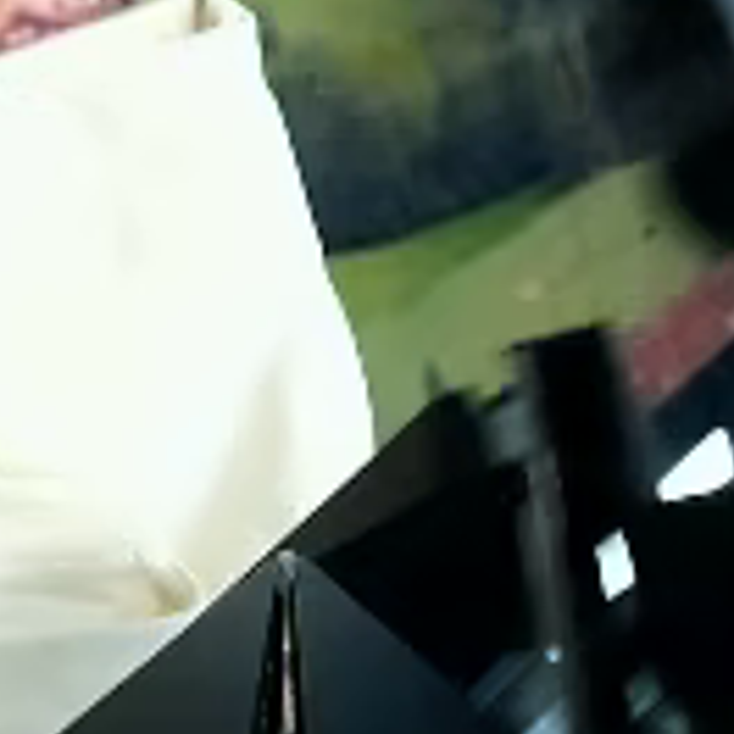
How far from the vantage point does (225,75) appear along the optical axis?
409mm

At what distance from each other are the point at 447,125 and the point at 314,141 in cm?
7.1

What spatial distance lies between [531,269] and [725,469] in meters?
0.198

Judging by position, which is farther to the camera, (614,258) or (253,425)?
(614,258)

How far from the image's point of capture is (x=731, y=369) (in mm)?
712

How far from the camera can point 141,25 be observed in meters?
0.400

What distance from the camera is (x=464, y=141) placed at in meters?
0.547

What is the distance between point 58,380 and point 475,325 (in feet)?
0.737

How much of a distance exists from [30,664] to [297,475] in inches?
4.91

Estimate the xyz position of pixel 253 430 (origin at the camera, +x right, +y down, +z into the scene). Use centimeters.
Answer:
(-3.6, 2.0, 42.0)

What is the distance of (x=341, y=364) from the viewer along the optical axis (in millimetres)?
440

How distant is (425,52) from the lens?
1.741 ft

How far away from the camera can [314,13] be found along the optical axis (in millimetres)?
491

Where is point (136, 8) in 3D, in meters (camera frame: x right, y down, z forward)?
(-0.076, -0.119, 0.441)

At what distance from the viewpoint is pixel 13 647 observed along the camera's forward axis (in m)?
0.324

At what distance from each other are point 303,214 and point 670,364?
0.977ft

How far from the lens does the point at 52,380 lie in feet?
1.229

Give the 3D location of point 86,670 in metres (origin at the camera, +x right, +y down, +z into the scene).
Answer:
(-0.072, 0.078, 0.338)

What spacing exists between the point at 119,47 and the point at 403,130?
0.158m
